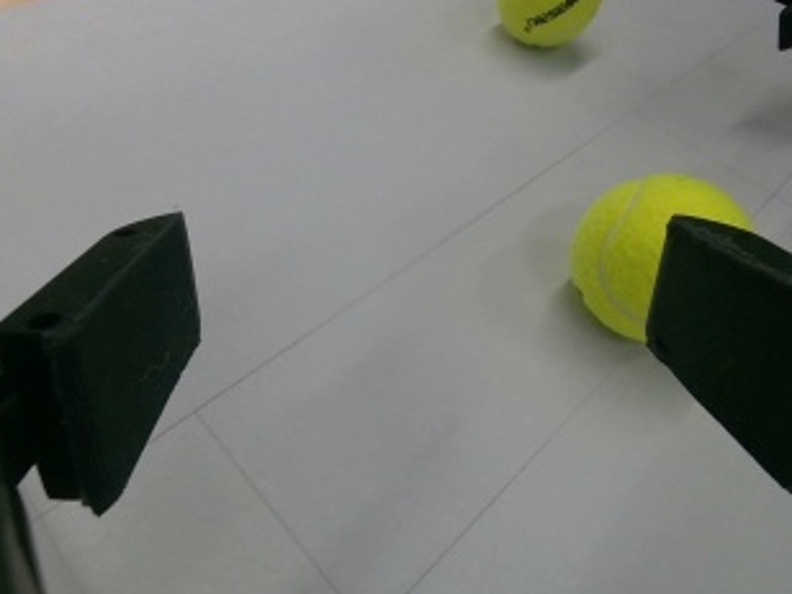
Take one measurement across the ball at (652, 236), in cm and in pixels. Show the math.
True size ≈ 6.2 cm
Opposite edges: (587, 306), (706, 181)
Size in pixels = √((706 − 587)² + (306 − 181)²) = 173 px
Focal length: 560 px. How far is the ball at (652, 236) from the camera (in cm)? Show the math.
Depth = focal length × true size / size in pixels = 560 × 6.2 / 173 = 20.1 cm
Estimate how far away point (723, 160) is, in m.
0.326
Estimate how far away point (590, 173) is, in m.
0.303
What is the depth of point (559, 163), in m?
0.305
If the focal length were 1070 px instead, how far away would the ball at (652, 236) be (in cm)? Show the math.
Depth = focal length × true size / size in pixels = 1070 × 6.2 / 173 = 38.3 cm
